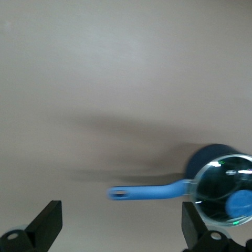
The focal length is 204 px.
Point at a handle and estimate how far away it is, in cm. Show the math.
Position in the image: (147, 193)
Edges: (108, 196), (191, 187)
Span in pixels = √((191 - 108)² + (196 - 187)²) = 83 px
Physical span ≈ 17.3 cm
Distance = focal length · physical span / span in pixels = 204 · 17.3 / 83 = 42.5 cm
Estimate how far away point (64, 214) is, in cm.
52.0
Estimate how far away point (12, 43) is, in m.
0.42
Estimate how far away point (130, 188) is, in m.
0.40
